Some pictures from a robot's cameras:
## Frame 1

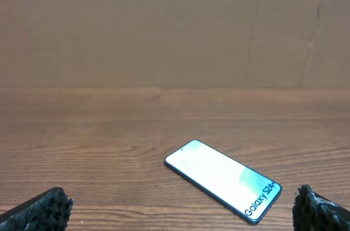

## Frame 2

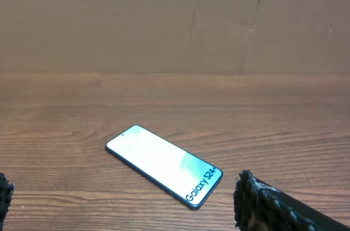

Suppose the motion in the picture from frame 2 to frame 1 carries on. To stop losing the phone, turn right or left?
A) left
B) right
B)
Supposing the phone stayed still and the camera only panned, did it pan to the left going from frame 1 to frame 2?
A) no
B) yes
A)
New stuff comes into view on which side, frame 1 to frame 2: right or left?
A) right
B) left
A)
